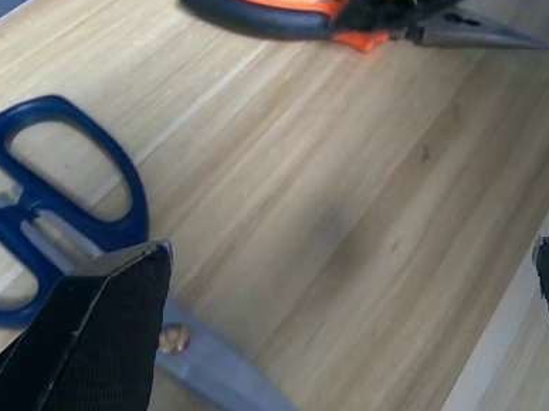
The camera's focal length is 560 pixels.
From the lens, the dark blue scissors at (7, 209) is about 0.191 metres away.
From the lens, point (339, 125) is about 0.228 metres away.
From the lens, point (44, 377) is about 0.064 metres away.
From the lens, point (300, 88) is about 0.238 metres away.
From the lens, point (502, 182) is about 0.218 metres away.
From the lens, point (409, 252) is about 0.201 metres away.
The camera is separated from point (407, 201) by 0.212 metres.
